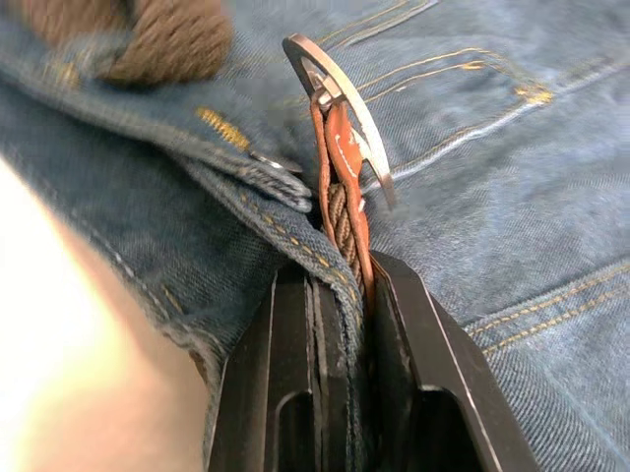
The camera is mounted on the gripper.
Tell me: the silver metal buckle at [370, 128] or the spot at pixel [329, 443], which is nearer the camera? Use a full sentence. Answer: Between the silver metal buckle at [370, 128] and the spot at pixel [329, 443], the one more in the foreground is the spot at pixel [329, 443].
How far from the camera would you say the spot at pixel [74, 292] is? Use a full sentence. Answer: From where the picture was taken, the spot at pixel [74, 292] is about 114 mm away.
Determine the distance from the silver metal buckle at [370, 128] to the spot at pixel [92, 84]. Use a full sentence. Answer: The estimated distance from the spot at pixel [92, 84] to the silver metal buckle at [370, 128] is 84 mm.
What's the camera's distance to the spot at pixel [245, 356]? Use a full sentence. Answer: The spot at pixel [245, 356] sits 63 mm from the camera.
Depth reading at the spot at pixel [92, 84]? Use a full sentence. Answer: The camera is separated from the spot at pixel [92, 84] by 114 mm.
